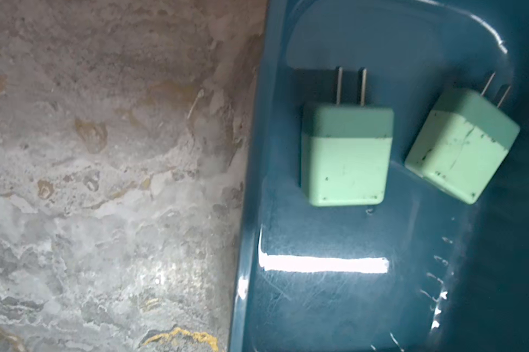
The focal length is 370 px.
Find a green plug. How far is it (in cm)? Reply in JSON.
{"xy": [469, 134], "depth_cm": 18.3}
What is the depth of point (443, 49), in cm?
19.4
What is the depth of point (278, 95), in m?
0.18
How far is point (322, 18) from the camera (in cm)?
17.9
